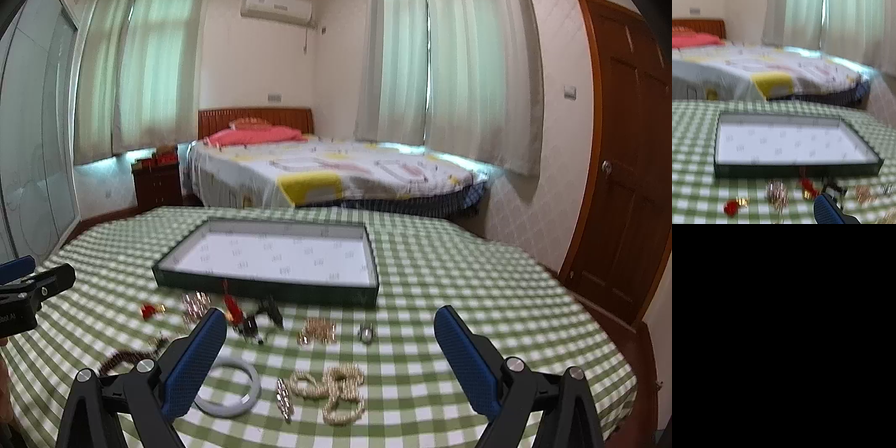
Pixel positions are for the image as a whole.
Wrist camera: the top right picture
* **larger camera distance the red charm at (x=732, y=207) or the shallow dark-rimmed tray at (x=797, y=171):** the shallow dark-rimmed tray
* **depth to the surface at (x=876, y=202):** 30.1 centimetres
* **the surface at (x=758, y=108)-to-surface at (x=751, y=15) depth gap:** 187.7 centimetres
* **the surface at (x=790, y=24) range from camera:** 207.3 centimetres
* **camera-nearest of the surface at (x=860, y=156) and the surface at (x=715, y=37):** the surface at (x=860, y=156)
* **straight-line distance the red charm at (x=732, y=207) to the shallow dark-rimmed tray at (x=797, y=171):** 12.5 centimetres
* **lens-to-surface at (x=744, y=119) distance:** 48.4 centimetres
